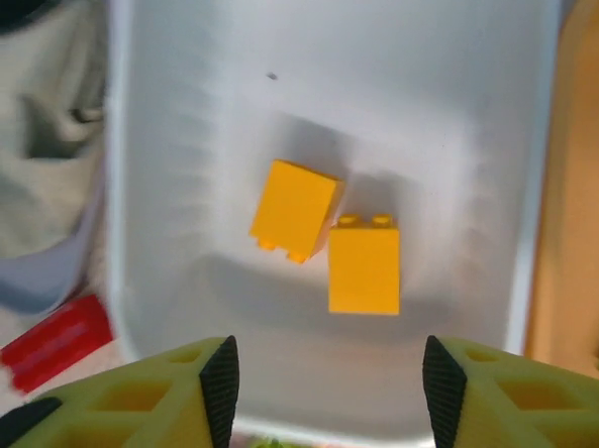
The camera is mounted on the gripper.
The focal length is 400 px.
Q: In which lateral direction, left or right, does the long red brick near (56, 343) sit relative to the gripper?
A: Left
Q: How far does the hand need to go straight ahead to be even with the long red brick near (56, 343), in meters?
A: 0.100 meters
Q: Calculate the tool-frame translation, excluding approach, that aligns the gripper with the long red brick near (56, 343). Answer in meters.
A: 0.157 meters to the left, then 0.097 meters down
